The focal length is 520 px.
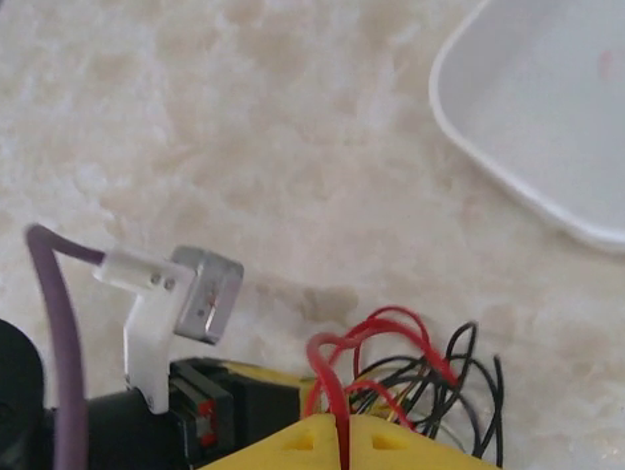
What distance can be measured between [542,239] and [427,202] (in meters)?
0.074

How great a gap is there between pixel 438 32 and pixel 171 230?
24.9 cm

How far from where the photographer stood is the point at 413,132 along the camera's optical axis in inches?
13.98

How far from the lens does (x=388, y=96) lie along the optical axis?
372 mm

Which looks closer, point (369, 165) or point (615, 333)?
point (615, 333)

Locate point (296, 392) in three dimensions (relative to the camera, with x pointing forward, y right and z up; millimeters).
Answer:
(278, -8, -84)

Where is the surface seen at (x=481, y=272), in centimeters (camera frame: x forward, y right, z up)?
(30.8, 10.1, -2.3)

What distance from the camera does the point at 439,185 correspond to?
33.6 cm

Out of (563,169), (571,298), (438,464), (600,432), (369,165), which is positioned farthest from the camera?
(369,165)

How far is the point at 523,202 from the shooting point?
28.7 centimetres

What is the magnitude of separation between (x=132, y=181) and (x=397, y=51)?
0.793ft

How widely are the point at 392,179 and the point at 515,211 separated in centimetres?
8.3

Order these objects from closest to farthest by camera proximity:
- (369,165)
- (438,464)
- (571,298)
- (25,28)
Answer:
(438,464), (571,298), (369,165), (25,28)

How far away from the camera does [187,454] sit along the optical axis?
220mm

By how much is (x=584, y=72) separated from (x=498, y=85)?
5.2 cm

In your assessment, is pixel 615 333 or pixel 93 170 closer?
pixel 615 333

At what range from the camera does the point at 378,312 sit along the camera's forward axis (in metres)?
0.327

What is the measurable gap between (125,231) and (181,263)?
0.214 meters

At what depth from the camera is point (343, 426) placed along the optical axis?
0.276 ft

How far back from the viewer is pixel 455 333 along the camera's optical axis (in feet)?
0.993

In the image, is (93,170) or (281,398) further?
(93,170)

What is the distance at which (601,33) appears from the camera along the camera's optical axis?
0.318 meters

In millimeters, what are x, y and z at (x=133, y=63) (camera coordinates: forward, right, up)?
(494, -166, 160)
